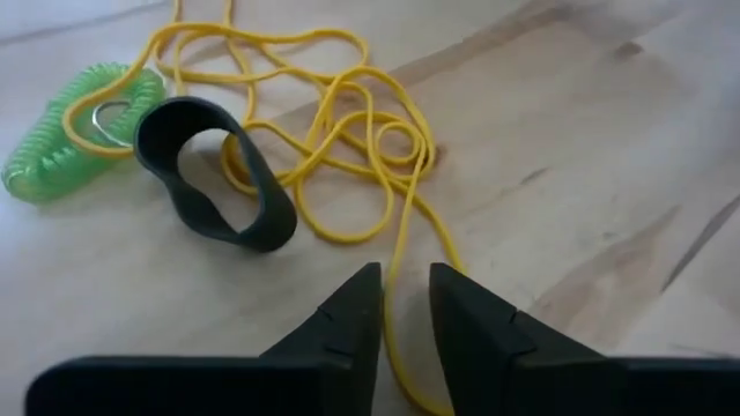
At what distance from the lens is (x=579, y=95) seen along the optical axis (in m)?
0.172

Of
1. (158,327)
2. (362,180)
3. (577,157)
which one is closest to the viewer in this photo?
(158,327)

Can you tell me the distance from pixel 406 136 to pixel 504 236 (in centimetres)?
5.1

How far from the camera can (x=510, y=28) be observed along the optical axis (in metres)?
0.195

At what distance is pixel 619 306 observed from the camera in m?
0.117

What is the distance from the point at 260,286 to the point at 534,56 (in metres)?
0.168

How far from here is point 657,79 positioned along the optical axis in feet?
0.610

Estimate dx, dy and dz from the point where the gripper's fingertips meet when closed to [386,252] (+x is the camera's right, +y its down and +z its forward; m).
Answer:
(-0.006, -0.006, 0.007)

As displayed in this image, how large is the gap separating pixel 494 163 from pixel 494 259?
1.62 inches

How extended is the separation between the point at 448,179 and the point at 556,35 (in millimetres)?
123

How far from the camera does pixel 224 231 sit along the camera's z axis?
0.105 meters

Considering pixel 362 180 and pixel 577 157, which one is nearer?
pixel 362 180

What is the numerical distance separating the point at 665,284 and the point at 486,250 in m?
0.062

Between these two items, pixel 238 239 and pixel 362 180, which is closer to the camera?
pixel 238 239

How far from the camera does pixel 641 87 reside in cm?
18.0

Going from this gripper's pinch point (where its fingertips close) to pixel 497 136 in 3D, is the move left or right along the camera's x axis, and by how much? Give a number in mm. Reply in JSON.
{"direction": "right", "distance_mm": 40}

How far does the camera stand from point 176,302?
0.103 m

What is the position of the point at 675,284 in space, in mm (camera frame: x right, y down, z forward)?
(102, 24, 124)

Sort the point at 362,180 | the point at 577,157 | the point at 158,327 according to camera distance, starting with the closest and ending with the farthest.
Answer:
the point at 158,327, the point at 362,180, the point at 577,157

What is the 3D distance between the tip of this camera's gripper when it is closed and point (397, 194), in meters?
0.031

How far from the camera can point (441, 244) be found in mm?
121

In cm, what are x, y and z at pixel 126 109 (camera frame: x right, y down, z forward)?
(-8.5, -3.6, 12.8)

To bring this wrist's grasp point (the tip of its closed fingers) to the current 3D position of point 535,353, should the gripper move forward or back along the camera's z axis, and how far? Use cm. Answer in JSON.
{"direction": "back", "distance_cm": 5.0}

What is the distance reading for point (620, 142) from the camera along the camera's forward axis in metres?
0.158

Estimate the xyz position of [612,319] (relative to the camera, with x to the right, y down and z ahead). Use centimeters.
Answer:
(7.4, 3.3, 11.5)

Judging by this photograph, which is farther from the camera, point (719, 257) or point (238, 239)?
point (719, 257)

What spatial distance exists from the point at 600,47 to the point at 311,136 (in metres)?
0.165
